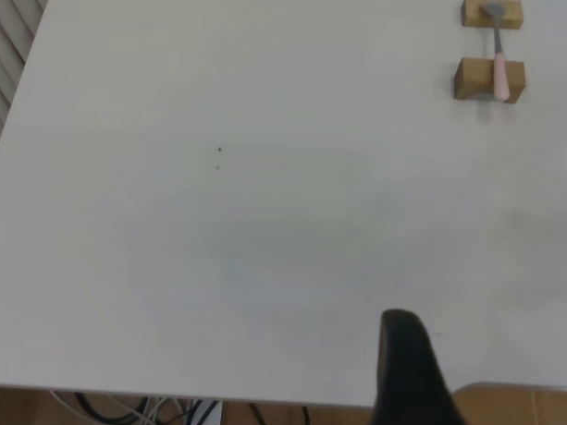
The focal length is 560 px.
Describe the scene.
A white tabletop fills most of the view, with two brown blocks near the top right and a utensil with a pink handle and a grey end resting across them. A dark, blurry shape, likely part of the gripper, rises from the bottom edge. Below the table's near edge, several cables lie over a brown surface.
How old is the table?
Can't tell from the photo.
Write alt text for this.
A mostly empty white tabletop seen from above, with a few small items in one corner.
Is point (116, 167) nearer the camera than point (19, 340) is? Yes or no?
no
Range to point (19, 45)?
71.4 cm
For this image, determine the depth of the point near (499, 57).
57.3 cm
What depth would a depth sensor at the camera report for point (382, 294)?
50.2 cm
